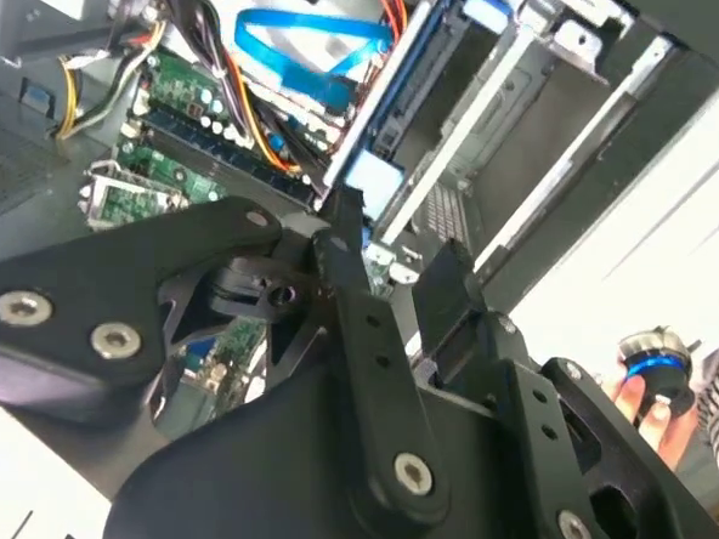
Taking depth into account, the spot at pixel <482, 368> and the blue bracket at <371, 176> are 126 millimeters apart.
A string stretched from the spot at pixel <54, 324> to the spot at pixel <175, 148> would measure 314 millimeters.
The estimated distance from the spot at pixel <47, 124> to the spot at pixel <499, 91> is 336 millimeters.
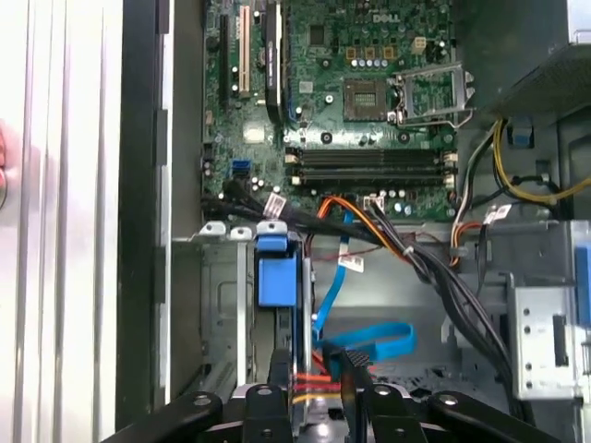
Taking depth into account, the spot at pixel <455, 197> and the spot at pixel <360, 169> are 94 millimeters apart.
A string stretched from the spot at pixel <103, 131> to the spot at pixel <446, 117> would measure 344 millimeters.
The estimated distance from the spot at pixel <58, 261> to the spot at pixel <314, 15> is 360 millimeters.
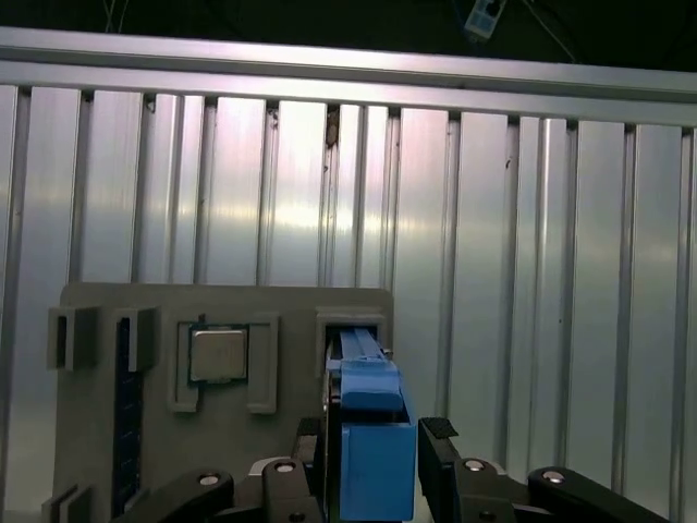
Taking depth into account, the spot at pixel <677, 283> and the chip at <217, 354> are 307 millimeters apart.
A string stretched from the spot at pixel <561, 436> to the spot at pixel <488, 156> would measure 192 millimeters.
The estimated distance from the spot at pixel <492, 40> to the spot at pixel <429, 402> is 1155 millimeters.
